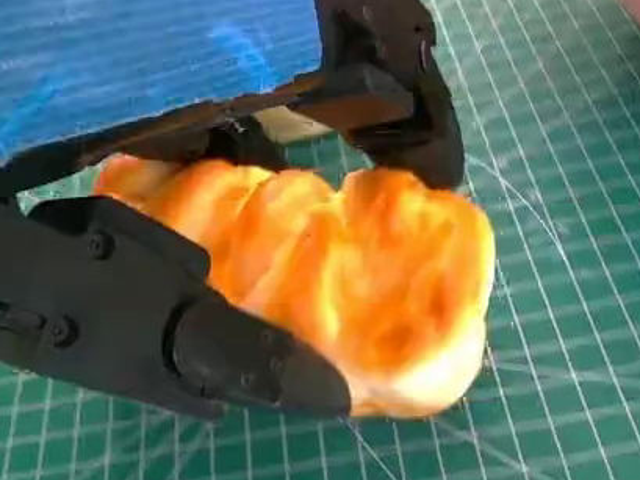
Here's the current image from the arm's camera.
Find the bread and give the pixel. <346, 275>
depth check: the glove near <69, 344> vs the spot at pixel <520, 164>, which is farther no glove in view
